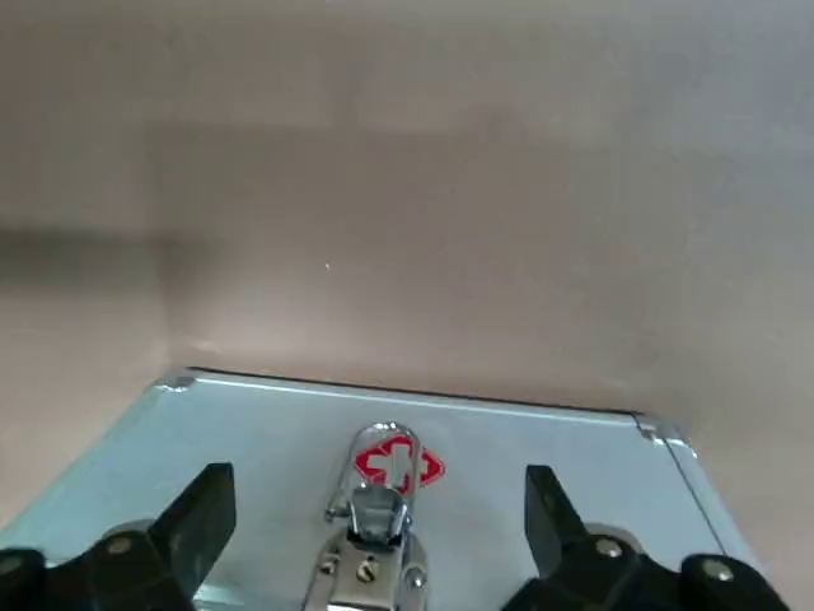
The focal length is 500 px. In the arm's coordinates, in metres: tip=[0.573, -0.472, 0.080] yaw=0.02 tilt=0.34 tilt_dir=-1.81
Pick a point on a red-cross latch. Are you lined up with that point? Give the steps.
Red-cross latch: at (383, 471)
Where the gripper would land: (383, 472)
Gap right in the picture ≈ -0.004 m
Gap up in the picture ≈ -0.022 m
Picture right, in the arm's axes = (cos(yaw), sin(yaw)) = (cos(0.02), sin(0.02)) = (1.000, 0.020)
Picture up, in the arm's axes = (-sin(yaw), cos(yaw)) = (-0.020, 1.000)
Move = gap right * picture right + gap up * picture up = -0.004 * (1.000, 0.020) + (-0.022) * (-0.020, 1.000) = (-0.004, -0.022) m
Target = tip + move = (0.573, -0.472) + (-0.004, -0.022) = (0.569, -0.494) m
Length of the move = sqrt((-0.004)^2 + (-0.022)^2) = 0.022 m
Lined up (within 0.02 m)? 0.022 >= 0.02, so no
